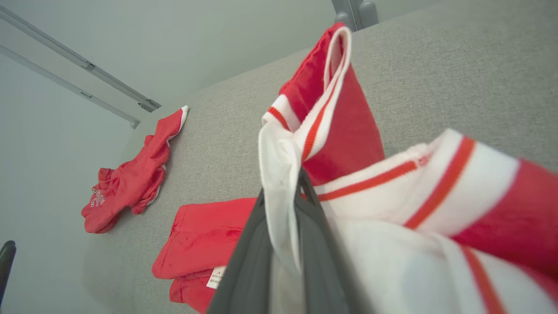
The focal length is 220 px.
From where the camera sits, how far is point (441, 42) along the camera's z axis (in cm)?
25.4

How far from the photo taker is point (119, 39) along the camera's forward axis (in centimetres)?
76.6

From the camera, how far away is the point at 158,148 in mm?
420

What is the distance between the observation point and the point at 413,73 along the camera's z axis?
0.25 meters

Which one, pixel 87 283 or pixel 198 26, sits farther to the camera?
pixel 198 26

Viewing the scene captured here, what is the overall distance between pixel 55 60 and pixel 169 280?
1048 millimetres

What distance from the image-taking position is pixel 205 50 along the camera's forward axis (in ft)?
2.50

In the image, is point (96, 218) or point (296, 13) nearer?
point (96, 218)

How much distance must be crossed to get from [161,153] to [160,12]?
51.0 cm

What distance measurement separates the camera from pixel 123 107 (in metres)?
1.03

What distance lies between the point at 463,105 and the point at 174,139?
49.0 centimetres

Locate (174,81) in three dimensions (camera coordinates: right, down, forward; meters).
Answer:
(-0.457, -0.329, 0.941)

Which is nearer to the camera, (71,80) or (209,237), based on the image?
(209,237)

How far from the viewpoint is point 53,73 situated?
803 millimetres

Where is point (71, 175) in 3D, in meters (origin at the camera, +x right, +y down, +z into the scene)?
(-0.801, 0.075, 0.807)

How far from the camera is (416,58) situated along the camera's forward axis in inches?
10.24

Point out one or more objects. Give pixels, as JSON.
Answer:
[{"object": "white cloth", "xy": [279, 183]}]

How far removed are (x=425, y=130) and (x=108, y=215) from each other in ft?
1.80
